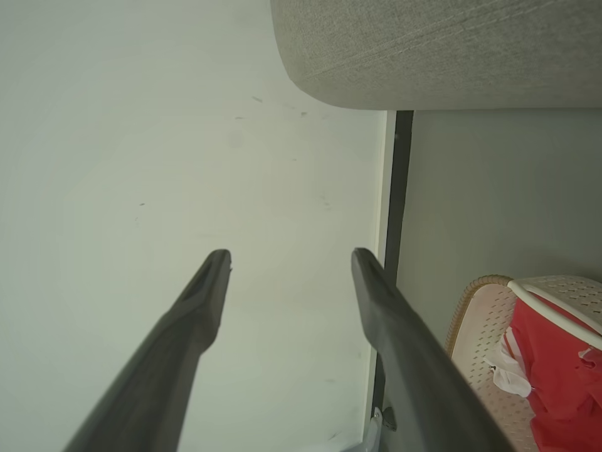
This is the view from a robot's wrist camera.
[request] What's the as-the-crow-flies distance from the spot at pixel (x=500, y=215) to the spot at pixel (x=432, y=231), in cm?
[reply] Approx. 18.4 centimetres.
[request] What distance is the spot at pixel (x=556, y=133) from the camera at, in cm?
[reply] Approx. 40.6 centimetres.
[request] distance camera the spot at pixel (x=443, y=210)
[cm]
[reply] Approx. 64.2 centimetres.
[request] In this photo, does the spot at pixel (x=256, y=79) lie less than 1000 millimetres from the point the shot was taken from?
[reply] Yes.
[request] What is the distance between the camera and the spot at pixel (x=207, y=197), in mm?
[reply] Approx. 642 millimetres.
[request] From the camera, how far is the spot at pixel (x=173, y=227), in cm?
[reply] Approx. 64.8 centimetres.
